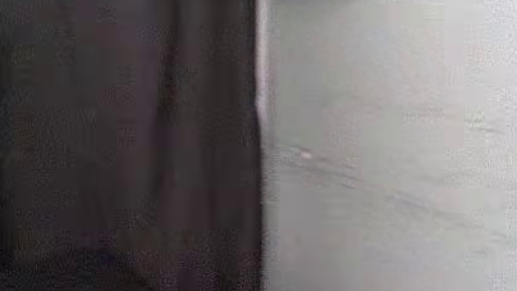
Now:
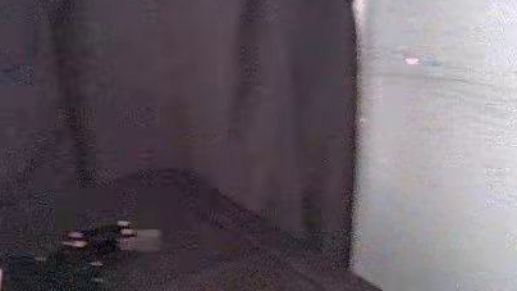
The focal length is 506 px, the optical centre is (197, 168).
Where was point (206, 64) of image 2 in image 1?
[124, 151]
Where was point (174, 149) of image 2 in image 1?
[93, 229]
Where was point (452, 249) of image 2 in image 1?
out of view
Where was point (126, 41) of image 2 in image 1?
[47, 131]
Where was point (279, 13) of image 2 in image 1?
[192, 106]
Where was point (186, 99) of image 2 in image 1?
[105, 183]
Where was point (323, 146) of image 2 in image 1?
[233, 226]
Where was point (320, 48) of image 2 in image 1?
[229, 138]
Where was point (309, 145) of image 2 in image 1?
[220, 225]
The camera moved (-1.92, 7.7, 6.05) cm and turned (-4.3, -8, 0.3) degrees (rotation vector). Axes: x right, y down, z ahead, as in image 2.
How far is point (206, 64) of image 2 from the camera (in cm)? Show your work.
Same point in image 1: (124, 151)
Lens distortion: small
Without the rotation = (124, 151) rotated by (4.3, 8, -0.3) degrees = (195, 113)
Disparity in y = 113 - 64 = 49 px
Pixels from centre = 113 - 168 = -55 px
Depth = (focal length · move down - pixels from centre · move ahead) / disparity = (506 · 7.7 - (-55) · 6.05) / 49 = (3896.2 - (-332.75)) / 49 = 4228.95 / 49 = 86.3 cm
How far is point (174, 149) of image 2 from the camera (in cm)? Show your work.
Same point in image 1: (93, 229)
Lens distortion: small
Without the rotation = (93, 229) rotated by (4.3, 8, -0.3) degrees = (166, 190)
Disparity in y = 190 - 149 = 41 px
Pixels from centre = 190 - 168 = 22 px
Depth = (focal length · move down - pixels from centre · move ahead) / disparity = (506 · 7.7 - 22 · 6.05) / 41 = (3896.2 - 133.1) / 41 = 3763.1 / 41 = 91.8 cm
